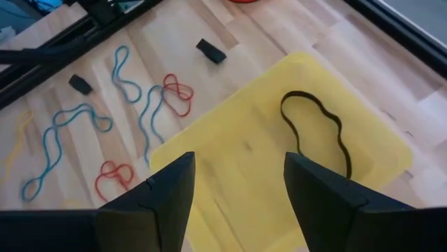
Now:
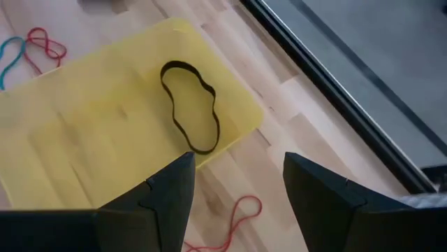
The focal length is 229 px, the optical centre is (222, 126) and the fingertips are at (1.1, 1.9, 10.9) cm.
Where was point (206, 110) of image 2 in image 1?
[329, 138]
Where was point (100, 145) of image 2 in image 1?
[232, 177]
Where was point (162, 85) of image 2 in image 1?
[281, 115]
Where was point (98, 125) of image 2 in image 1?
[227, 159]
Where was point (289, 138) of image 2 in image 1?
[437, 170]
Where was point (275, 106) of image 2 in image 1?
[413, 130]
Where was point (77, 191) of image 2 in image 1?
[220, 221]
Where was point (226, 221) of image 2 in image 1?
out of view
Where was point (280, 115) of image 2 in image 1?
[421, 141]
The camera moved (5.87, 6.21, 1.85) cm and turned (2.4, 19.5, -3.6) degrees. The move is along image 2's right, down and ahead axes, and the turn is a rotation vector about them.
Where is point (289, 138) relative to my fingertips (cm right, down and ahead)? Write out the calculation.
Match in image 1: (437, 170)
Lens distortion: small
Corrected for the turn = (437, 170) rotated by (-2.4, -19.5, 3.6) degrees = (321, 179)
Shift in y = 179 - 138 = 41 px
Pixels from centre = 179 - 126 = 53 px
Depth = (focal length · move down - pixels from centre · move ahead) / shift = (229 · 6.21 - 53 · 1.85) / 41 = (1422.09 - 98.05) / 41 = 1324.04 / 41 = 32.3 cm
Right of the camera = (x - centre x) · depth / focal length = (289 - 222) · 32.3 / 229 = 9.5 cm
Down from the camera = (y - centre y) · depth / focal length = (138 - 126) · 32.3 / 229 = 1.7 cm
From the fingertips = (right, down, depth) - fingertips = (9.5, 1.7, 32.3) - (1.1, 1.9, 10.9) = (8.4, -0.2, 21.4) cm
Is that point where the fingertips would close? no
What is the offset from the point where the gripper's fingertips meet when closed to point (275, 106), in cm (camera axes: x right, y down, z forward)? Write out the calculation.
Match in image 1: (413, 130)
Lens distortion: small
Corrected for the turn = (413, 130) rotated by (-2.4, -19.5, 3.6) degrees = (306, 146)
Shift in y = 146 - 106 = 40 px
Pixels from centre = 146 - 126 = 20 px
Depth = (focal length · move down - pixels from centre · move ahead) / shift = (229 · 6.21 - 20 · 1.85) / 40 = (1422.09 - 37) / 40 = 1385.09 / 40 = 34.6 cm
Right of the camera = (x - centre x) · depth / focal length = (275 - 222) · 34.6 / 229 = 8.0 cm
Down from the camera = (y - centre y) · depth / focal length = (106 - 126) · 34.6 / 229 = -3.0 cm
From the fingertips = (right, down, depth) - fingertips = (8.0, -3.0, 34.6) - (1.1, 1.9, 10.9) = (6.9, -4.9, 23.7) cm
Is that point where the fingertips would close? no
